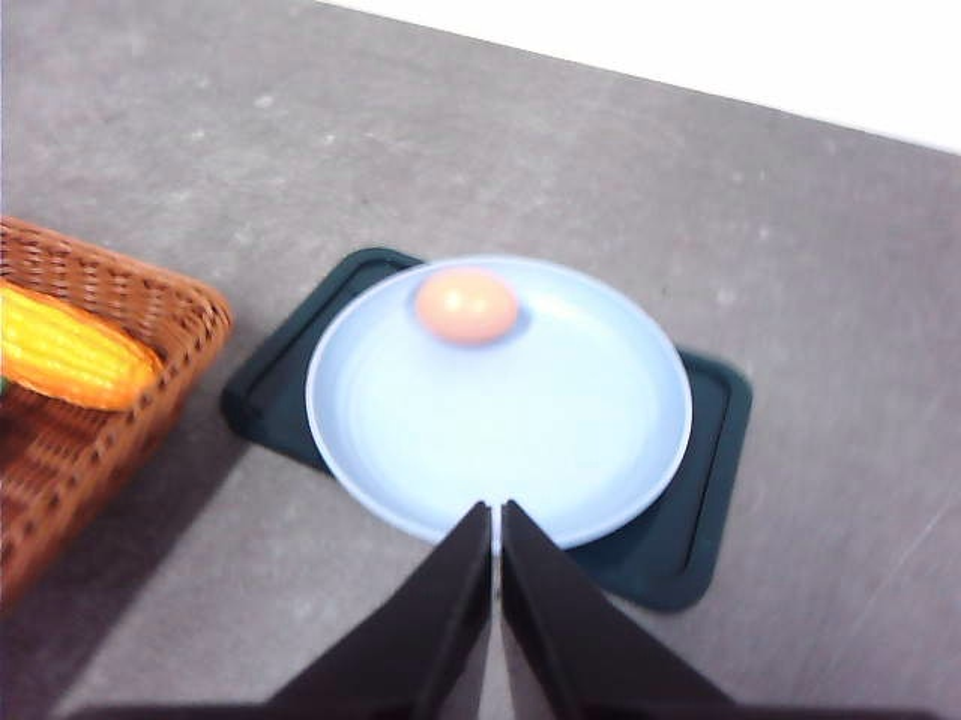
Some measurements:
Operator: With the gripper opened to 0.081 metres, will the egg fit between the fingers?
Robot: yes
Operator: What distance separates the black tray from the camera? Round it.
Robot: approx. 0.32 metres
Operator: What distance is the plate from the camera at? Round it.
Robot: approx. 0.37 metres
